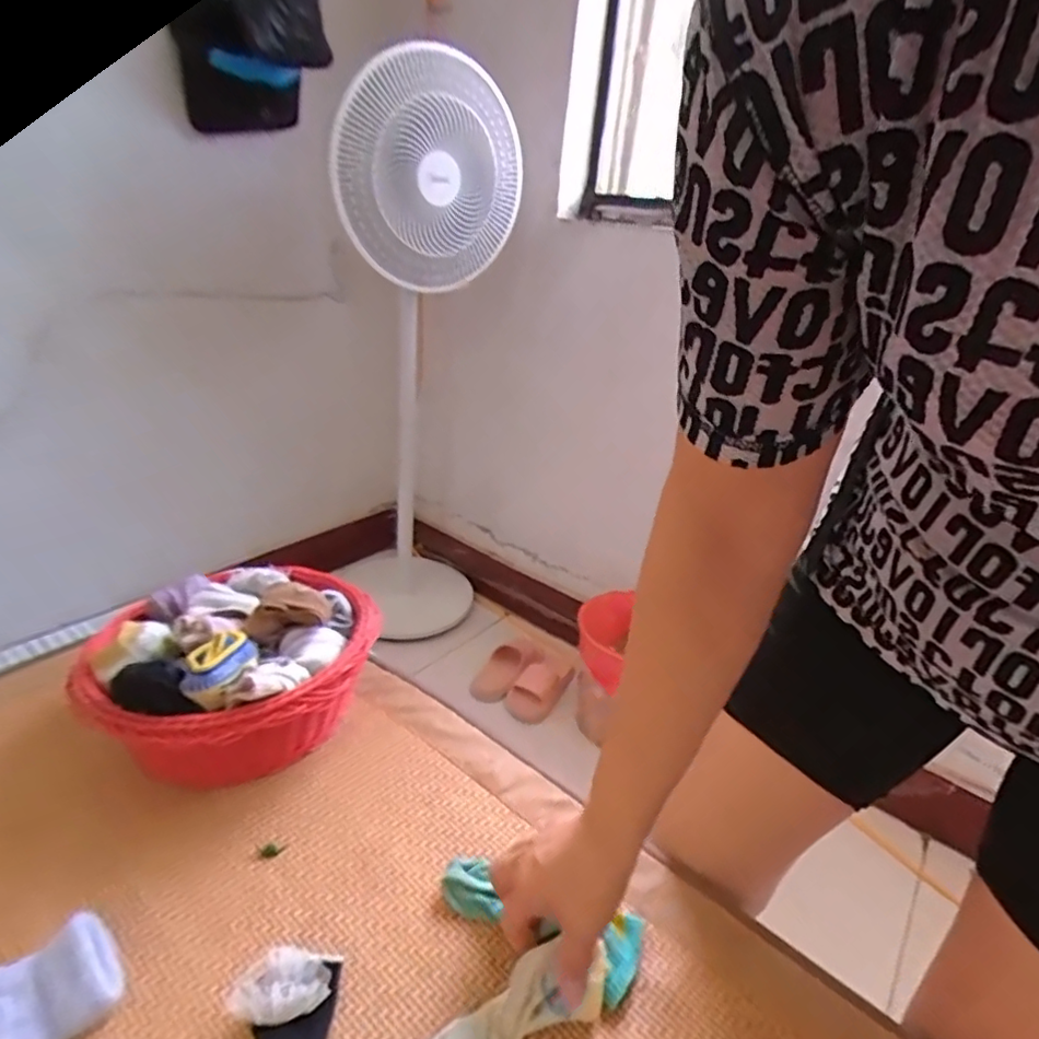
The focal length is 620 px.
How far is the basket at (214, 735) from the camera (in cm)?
65.8
